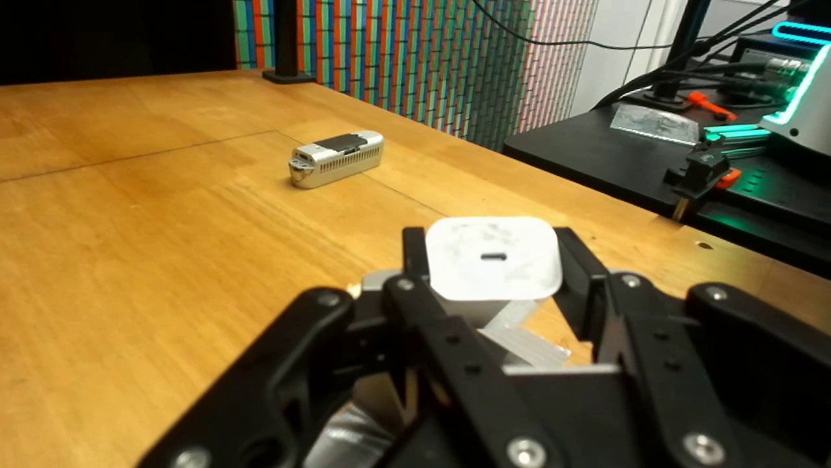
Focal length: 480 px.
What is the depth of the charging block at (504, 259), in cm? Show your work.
Actual size: about 4.2 cm
Opposite edges: (428, 259), (559, 259)
Size in the image = 559 - 428 = 131 px
Depth = focal length * actual size / size in the image = 480 * 4.2 / 131 = 15.4 cm
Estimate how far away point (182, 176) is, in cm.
33.3
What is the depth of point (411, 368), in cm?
10.3
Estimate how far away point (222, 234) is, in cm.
27.5
